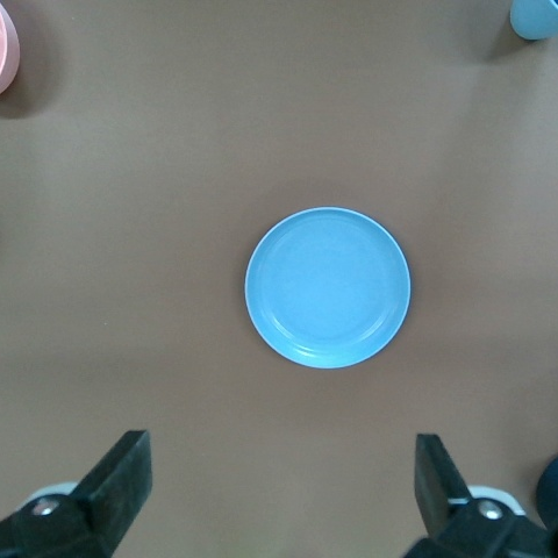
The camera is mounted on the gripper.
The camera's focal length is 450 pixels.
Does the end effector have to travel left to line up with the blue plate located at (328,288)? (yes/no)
no

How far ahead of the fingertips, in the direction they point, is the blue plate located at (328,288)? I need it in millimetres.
395 millimetres

